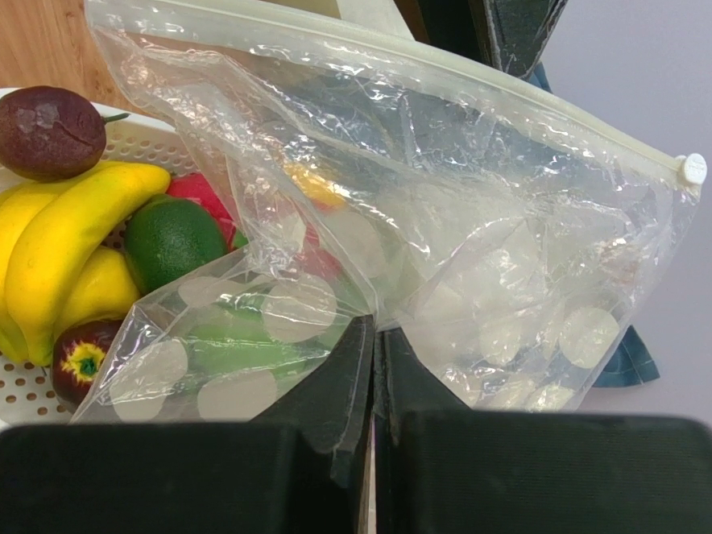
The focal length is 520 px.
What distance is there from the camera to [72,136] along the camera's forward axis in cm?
31.9

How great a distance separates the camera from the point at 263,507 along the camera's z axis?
3.3 cm

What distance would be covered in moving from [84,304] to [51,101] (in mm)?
125

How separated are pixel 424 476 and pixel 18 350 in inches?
14.62

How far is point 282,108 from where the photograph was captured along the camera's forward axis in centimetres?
15.2

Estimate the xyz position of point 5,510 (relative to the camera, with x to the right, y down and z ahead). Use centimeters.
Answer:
(-2.1, 1.5, 3.2)

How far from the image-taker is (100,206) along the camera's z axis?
1.065 ft

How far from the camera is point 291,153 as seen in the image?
0.155 m

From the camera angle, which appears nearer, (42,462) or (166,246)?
(42,462)

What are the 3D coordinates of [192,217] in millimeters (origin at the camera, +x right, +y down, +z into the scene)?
(-110, -33, 353)

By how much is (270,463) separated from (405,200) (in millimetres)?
132

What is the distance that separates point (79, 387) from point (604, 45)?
62.7 cm

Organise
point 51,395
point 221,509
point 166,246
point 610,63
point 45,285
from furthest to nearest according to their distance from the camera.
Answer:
point 610,63, point 51,395, point 166,246, point 45,285, point 221,509

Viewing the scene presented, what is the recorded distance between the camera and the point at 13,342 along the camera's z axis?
327mm

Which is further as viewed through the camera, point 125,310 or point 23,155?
point 125,310

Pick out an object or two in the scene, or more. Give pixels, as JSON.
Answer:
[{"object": "white slider", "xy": [692, 169]}]

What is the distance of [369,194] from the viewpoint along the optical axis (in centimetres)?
15.9

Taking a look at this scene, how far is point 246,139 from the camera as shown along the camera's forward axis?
15.1 centimetres
